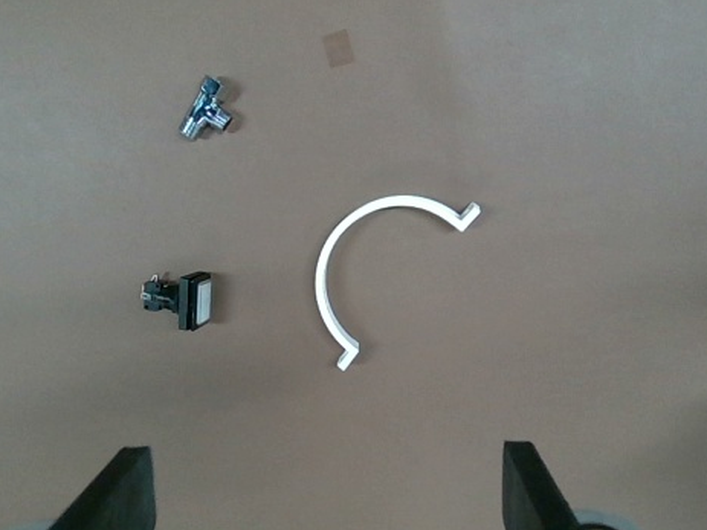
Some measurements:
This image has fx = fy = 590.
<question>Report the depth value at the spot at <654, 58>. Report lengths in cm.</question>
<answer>Looks like 51.3 centimeters.</answer>
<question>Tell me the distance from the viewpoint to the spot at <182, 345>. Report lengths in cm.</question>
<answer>Its depth is about 58.6 centimeters.</answer>
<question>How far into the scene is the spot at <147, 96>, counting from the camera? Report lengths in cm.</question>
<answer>I'd estimate 54.3 centimeters.</answer>
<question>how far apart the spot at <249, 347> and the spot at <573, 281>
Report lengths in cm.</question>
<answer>That's roughly 31.6 centimeters.</answer>
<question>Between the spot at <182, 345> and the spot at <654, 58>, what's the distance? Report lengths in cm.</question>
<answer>Roughly 51.6 centimeters.</answer>
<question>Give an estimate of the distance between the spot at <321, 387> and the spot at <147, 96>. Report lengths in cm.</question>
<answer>32.0 centimeters or so.</answer>
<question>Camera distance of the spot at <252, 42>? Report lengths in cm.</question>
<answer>Approximately 52.9 centimeters.</answer>
